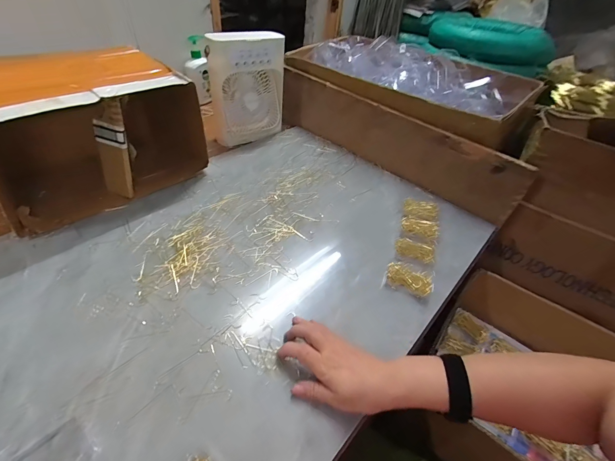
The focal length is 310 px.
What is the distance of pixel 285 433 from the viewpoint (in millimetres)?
351

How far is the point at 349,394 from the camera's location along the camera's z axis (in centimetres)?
35.2

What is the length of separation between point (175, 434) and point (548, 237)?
2.633ft

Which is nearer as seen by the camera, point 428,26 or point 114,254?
point 114,254

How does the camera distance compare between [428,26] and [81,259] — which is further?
[428,26]

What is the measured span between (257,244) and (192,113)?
30.7cm

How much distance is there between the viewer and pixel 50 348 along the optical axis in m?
0.390

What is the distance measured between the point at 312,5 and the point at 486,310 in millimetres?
1676

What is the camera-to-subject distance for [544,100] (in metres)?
1.379

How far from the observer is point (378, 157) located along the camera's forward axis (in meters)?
0.845

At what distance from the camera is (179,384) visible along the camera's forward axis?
14.89 inches

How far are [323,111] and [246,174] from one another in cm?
32.1

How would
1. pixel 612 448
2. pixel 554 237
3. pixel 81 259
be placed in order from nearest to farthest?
pixel 612 448 → pixel 81 259 → pixel 554 237

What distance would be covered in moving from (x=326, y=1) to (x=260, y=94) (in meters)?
1.040

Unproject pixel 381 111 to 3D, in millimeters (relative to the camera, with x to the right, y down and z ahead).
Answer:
(182, -290, 756)

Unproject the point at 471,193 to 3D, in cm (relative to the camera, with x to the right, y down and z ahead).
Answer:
(35.3, -8.0, 66.7)

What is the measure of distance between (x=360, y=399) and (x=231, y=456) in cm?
15.1

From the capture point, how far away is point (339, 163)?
2.672 ft

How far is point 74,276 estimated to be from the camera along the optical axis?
47.2cm

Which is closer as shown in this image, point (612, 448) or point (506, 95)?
point (612, 448)

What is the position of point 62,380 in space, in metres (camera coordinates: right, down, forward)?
(-0.291, 0.178, 0.366)

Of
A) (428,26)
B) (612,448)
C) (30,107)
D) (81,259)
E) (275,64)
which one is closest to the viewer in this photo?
(612,448)

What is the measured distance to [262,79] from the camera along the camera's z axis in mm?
817
